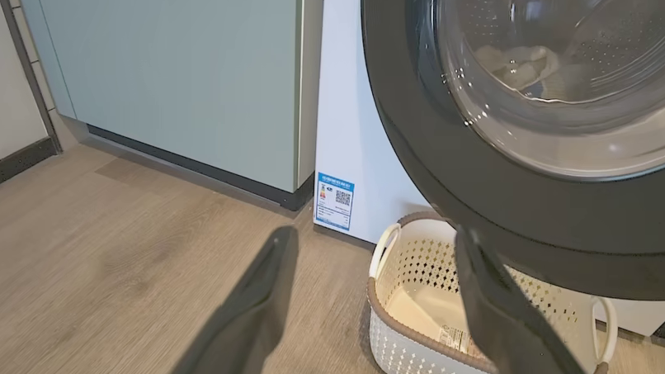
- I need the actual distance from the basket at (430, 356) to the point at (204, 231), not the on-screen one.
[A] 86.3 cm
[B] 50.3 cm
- B
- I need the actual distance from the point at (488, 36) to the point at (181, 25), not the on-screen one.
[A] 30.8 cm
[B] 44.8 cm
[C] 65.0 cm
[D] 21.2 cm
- B
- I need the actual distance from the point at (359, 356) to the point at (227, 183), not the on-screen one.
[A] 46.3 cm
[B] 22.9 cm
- A
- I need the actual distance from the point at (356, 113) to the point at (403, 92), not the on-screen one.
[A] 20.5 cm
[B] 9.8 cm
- B
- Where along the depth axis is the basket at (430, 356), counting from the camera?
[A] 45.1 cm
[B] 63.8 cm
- A
